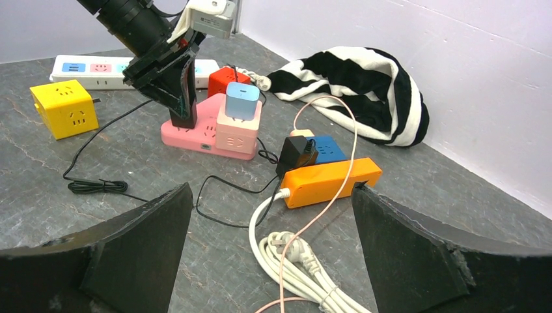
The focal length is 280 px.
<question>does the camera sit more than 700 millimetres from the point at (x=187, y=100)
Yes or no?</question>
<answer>no</answer>
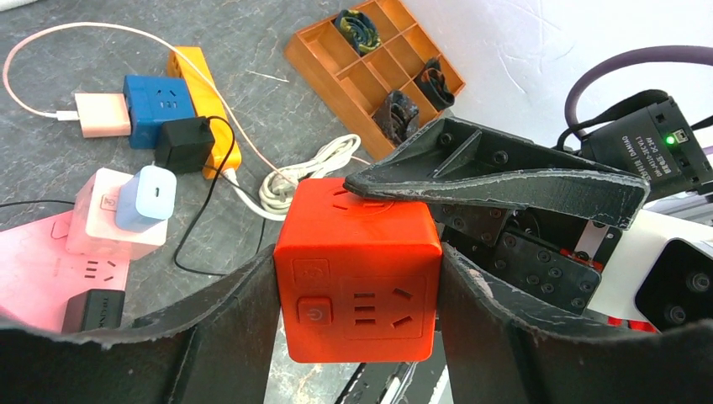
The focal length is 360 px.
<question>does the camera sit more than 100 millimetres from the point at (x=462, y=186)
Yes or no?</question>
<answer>yes</answer>
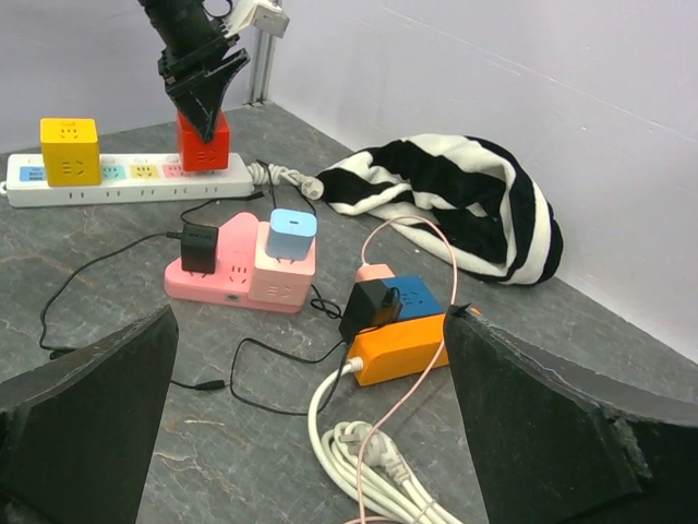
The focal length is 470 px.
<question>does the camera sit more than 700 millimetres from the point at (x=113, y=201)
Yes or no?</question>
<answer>no</answer>
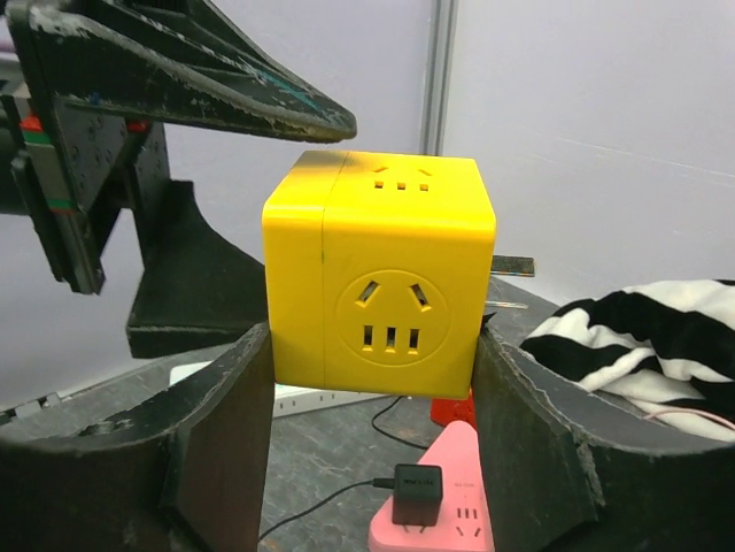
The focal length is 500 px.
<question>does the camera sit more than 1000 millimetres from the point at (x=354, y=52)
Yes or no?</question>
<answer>no</answer>
